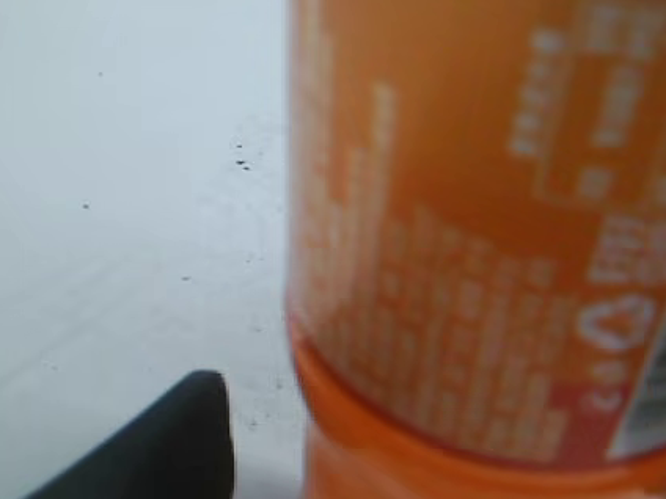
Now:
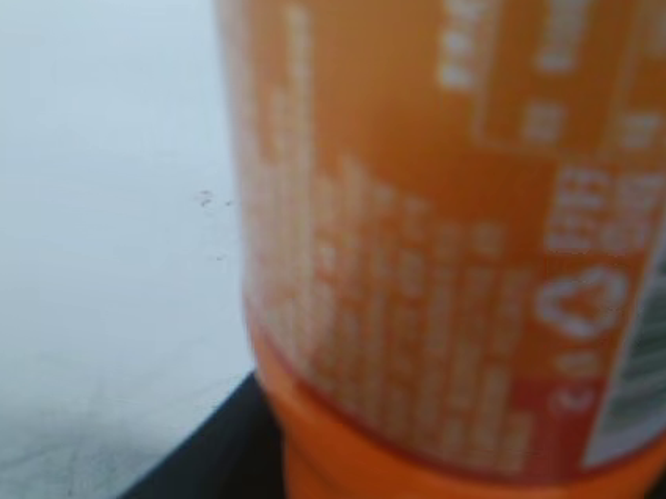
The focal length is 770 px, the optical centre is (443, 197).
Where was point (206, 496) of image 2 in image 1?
on the gripper
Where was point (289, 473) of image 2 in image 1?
on the gripper
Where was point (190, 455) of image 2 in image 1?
on the gripper
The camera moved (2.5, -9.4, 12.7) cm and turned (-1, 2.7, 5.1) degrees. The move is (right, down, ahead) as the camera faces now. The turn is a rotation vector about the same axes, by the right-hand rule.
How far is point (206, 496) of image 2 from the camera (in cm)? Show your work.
Same point in image 1: it moves with the camera, so can't triangulate
Estimated depth ≈ 8.3 cm
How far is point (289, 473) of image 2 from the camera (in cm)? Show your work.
Same point in image 1: it moves with the camera, so can't triangulate
Estimated depth ≈ 10.8 cm
